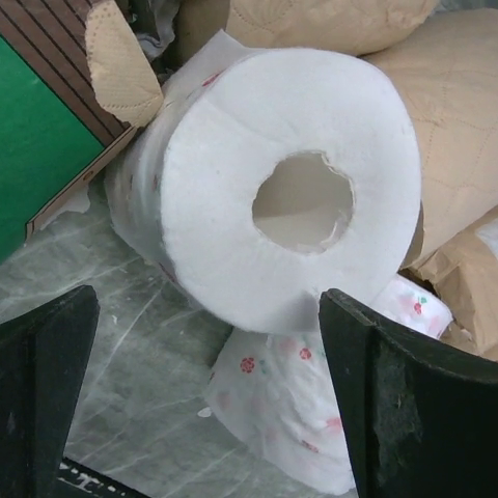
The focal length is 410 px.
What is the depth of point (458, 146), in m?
0.18
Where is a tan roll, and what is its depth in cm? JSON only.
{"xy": [348, 26], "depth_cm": 16.5}
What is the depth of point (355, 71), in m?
0.14
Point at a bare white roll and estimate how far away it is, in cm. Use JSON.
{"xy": [205, 191], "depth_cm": 12.8}
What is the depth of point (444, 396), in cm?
7.0
